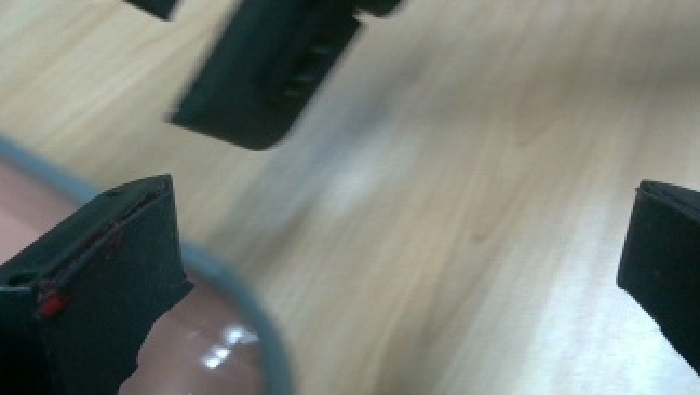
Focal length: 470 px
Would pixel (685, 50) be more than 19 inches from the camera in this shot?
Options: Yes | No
No
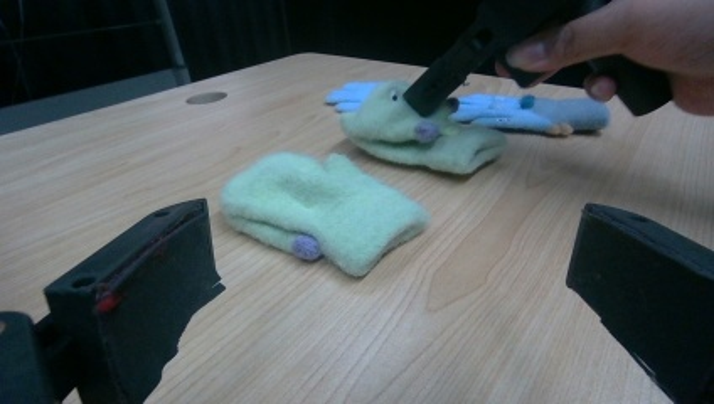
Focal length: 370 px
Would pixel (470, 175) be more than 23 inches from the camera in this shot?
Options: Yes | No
No
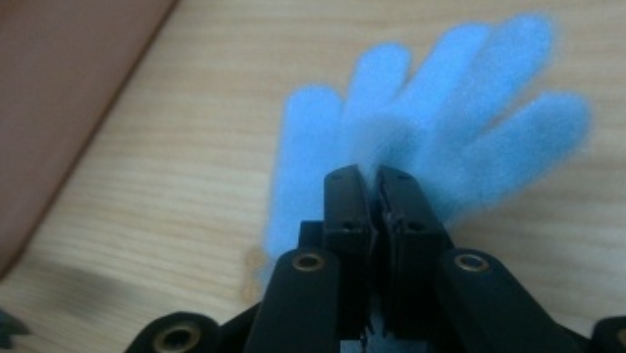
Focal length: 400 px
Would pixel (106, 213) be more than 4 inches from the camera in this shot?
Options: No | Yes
Yes
